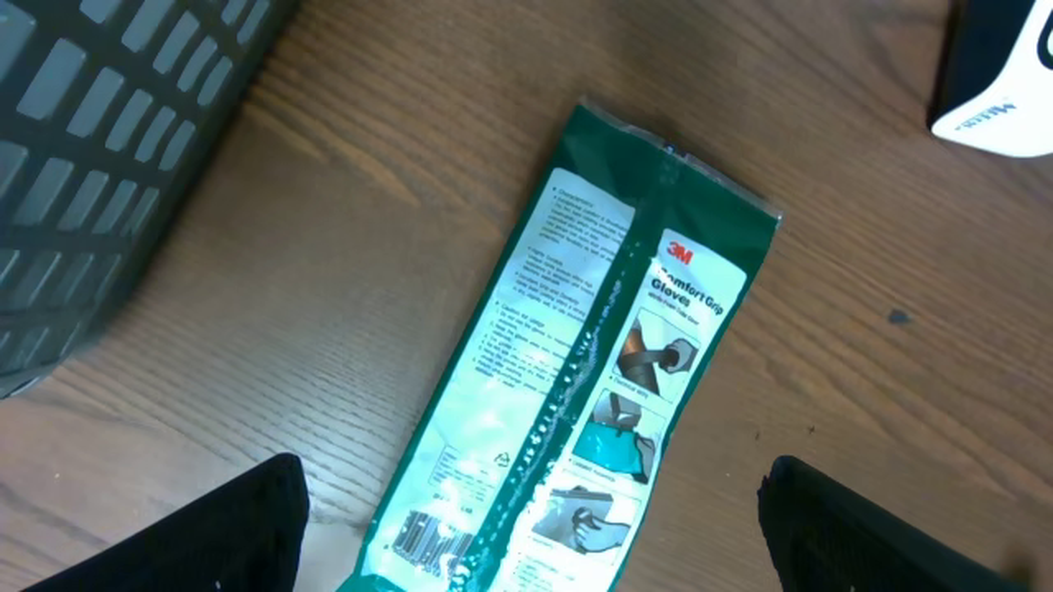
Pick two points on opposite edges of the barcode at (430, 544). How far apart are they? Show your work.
Actual size ≈ 3.4 cm
Edge pixels: (401, 530), (459, 558)
Size in pixels = √((459 − 401)² + (558 − 530)²) = 64 px
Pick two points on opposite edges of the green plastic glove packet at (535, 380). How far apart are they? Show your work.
Actual size ≈ 13.0 cm
Edge pixels: (459, 344), (666, 444)
Size in pixels = √((666 − 459)² + (444 − 344)²) = 230 px
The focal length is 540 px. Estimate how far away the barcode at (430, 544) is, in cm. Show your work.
Depth = focal length × actual size ÷ size in pixels = 540 × 3.4 ÷ 64 = 28.7 cm
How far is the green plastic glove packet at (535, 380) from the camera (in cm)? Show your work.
Depth = focal length × actual size ÷ size in pixels = 540 × 13.0 ÷ 230 = 30.5 cm
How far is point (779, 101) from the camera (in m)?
0.348
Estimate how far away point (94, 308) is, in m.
0.260
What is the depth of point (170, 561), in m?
0.064
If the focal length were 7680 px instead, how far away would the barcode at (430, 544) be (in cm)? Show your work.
Depth = focal length × actual size ÷ size in pixels = 7680 × 3.4 ÷ 64 = 408.0 cm
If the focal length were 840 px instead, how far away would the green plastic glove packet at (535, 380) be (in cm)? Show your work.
Depth = focal length × actual size ÷ size in pixels = 840 × 13.0 ÷ 230 = 47.5 cm
